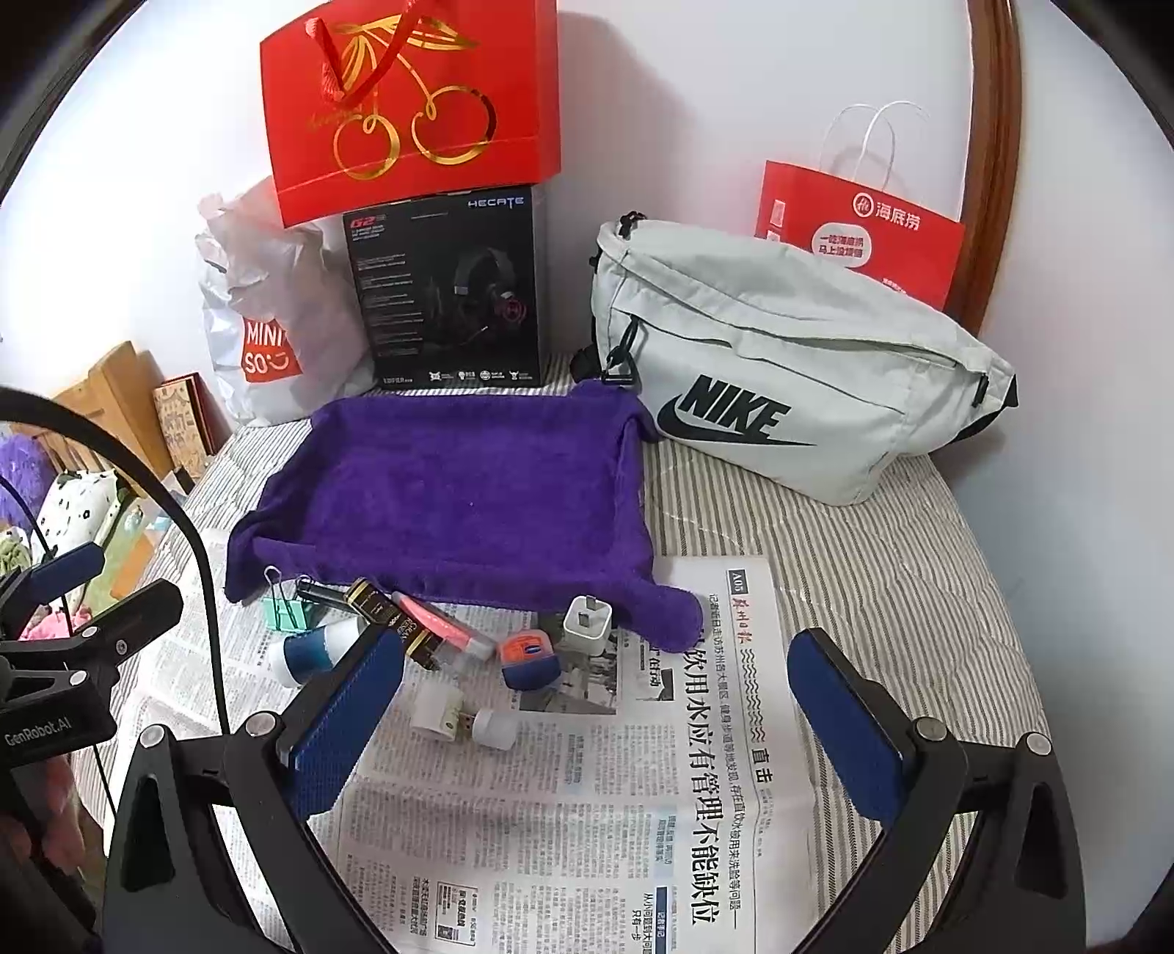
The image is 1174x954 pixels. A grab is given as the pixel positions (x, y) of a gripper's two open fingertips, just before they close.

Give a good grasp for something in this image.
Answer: [[405, 746], [478, 682]]

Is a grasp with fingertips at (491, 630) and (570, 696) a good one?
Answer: Yes

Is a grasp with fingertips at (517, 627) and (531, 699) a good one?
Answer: Yes

